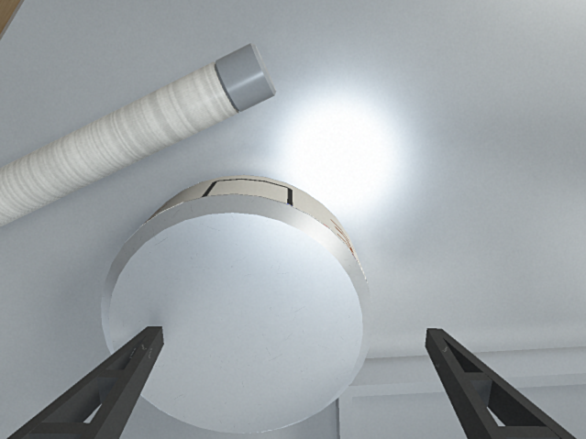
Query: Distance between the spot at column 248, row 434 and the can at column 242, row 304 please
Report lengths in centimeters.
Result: 9.1
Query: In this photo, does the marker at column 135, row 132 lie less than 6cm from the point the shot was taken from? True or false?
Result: False
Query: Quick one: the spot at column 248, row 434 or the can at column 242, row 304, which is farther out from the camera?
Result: spot at column 248, row 434
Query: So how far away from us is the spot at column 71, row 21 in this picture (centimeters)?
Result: 13.3
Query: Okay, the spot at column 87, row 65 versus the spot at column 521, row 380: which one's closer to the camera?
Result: spot at column 87, row 65
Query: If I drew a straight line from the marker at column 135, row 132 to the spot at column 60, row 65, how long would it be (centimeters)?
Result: 3.8
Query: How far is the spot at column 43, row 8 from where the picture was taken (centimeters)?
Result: 13.2
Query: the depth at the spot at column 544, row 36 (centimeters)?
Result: 13.5
